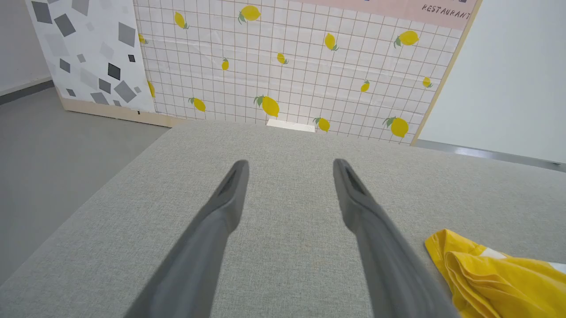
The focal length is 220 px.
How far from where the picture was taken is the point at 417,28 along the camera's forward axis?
2.469 feet

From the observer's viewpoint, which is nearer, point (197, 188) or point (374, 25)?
point (197, 188)

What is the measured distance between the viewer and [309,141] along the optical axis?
44.0 centimetres

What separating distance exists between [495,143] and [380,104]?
2.626 ft

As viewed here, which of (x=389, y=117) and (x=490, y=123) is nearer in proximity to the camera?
(x=389, y=117)

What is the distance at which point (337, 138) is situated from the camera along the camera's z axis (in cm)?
47.1

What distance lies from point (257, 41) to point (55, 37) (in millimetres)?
922

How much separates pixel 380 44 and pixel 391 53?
0.056 m

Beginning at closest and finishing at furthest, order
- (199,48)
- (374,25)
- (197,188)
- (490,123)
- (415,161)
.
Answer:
(197,188) → (415,161) → (374,25) → (199,48) → (490,123)

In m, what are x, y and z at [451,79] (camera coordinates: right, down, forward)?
(0.792, -0.338, 0.980)

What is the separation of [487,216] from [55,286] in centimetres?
53.2

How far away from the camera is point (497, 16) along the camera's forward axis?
32.81 inches

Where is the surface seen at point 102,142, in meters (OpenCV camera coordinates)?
(-0.837, -0.040, 0.981)

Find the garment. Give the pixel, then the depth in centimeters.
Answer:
(495,278), 18.9 centimeters

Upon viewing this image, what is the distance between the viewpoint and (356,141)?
465mm

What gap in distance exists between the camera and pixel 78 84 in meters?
1.021

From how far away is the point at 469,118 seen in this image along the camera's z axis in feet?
3.524

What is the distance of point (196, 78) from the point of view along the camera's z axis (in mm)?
942
